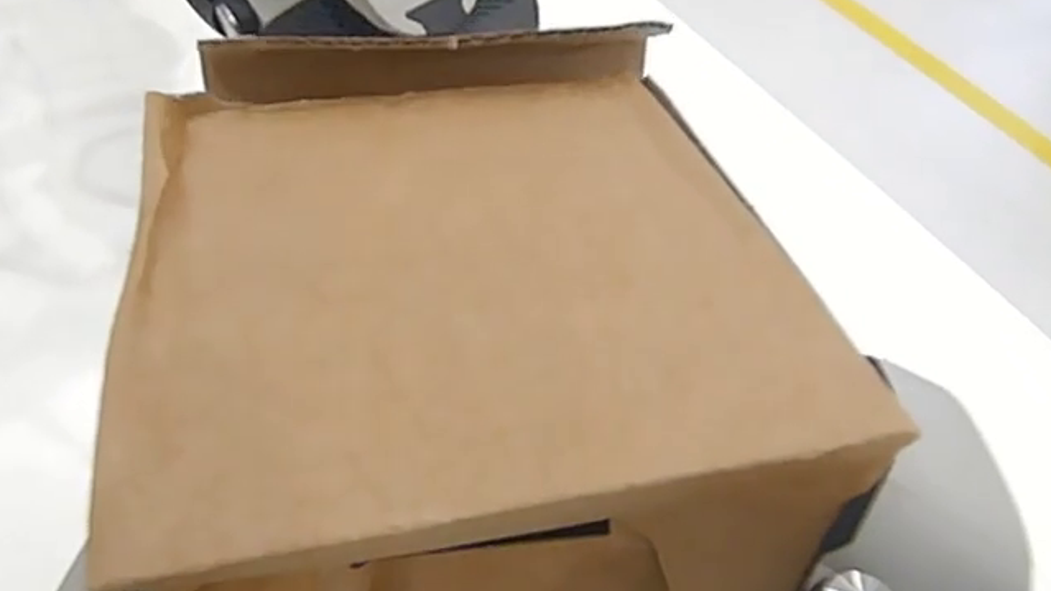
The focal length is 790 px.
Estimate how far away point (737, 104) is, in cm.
38.4
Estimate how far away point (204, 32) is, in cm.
37.4
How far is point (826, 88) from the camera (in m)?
1.617
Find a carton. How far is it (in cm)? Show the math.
Position in the image: (454, 328)
Endpoints: (98, 428), (902, 399)
Span in pixels = √((902 − 98)² + (428 − 399)²) = 805 px
Real span ≈ 9.6 cm
Distance = focal length × real span ÷ span in pixels = 790 × 9.6 ÷ 805 = 9.4 cm
